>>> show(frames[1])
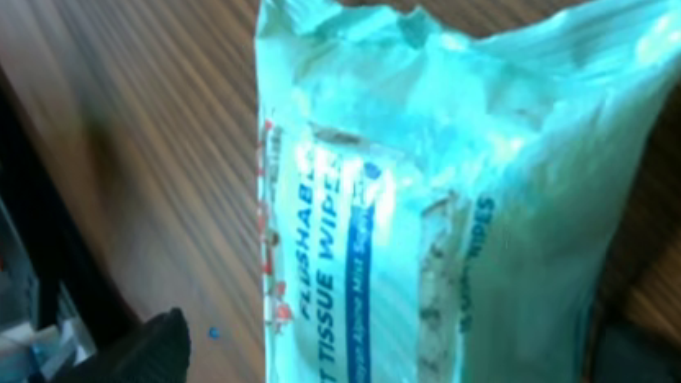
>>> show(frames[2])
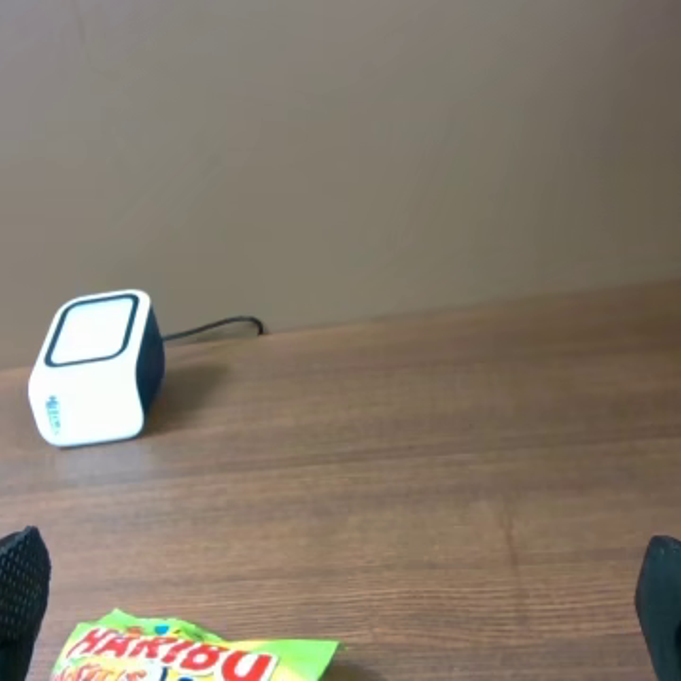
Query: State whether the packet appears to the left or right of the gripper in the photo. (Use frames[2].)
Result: Left.
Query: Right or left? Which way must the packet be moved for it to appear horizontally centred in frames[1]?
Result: Left.
